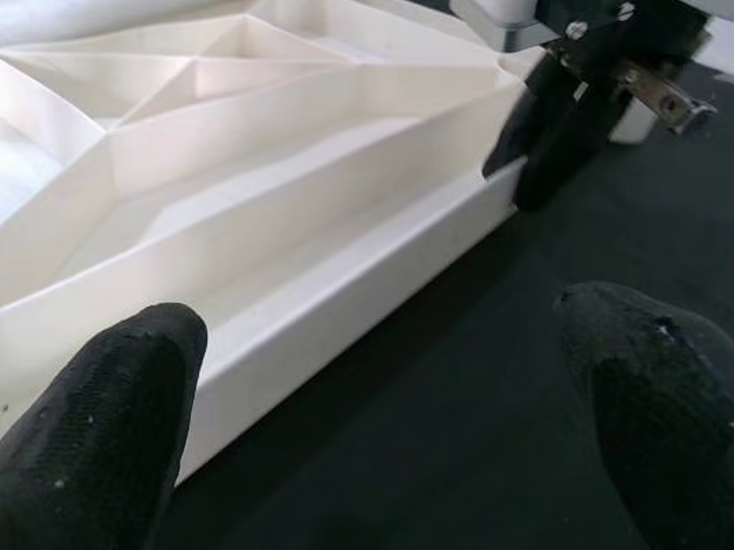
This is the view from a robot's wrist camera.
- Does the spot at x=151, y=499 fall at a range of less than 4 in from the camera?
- Yes
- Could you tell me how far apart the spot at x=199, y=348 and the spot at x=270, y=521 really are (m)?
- 0.096 m
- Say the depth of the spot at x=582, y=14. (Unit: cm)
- 16.0 cm
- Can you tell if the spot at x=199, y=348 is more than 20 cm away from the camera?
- No
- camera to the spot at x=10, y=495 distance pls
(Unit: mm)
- 56 mm
